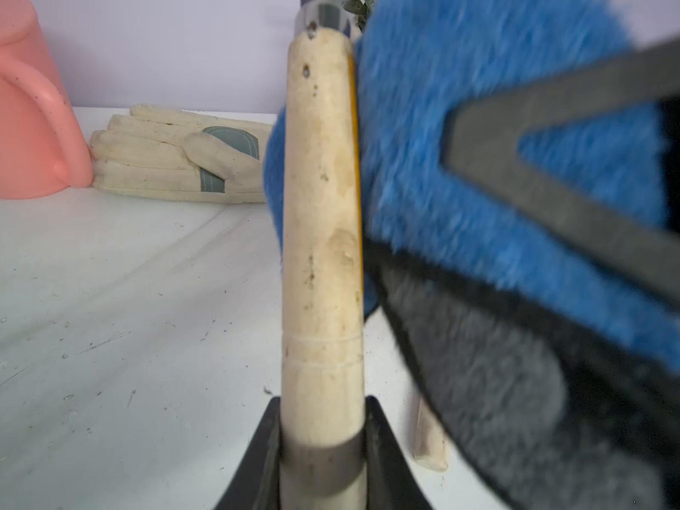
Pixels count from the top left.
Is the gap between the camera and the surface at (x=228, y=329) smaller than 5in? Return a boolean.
False

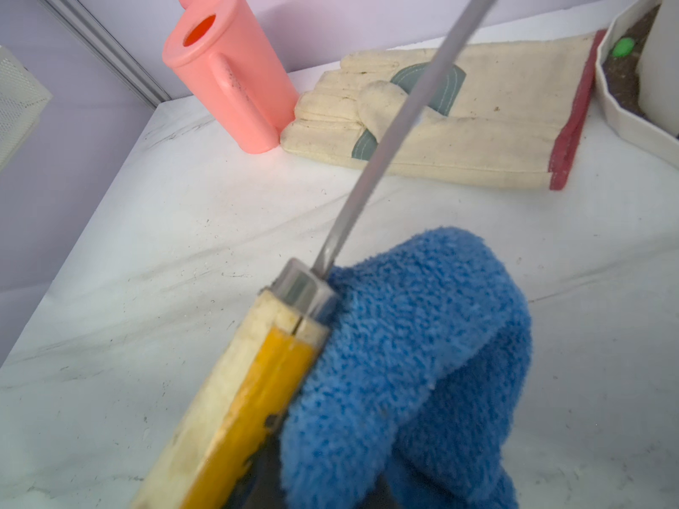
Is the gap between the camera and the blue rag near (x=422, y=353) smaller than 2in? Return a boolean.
False

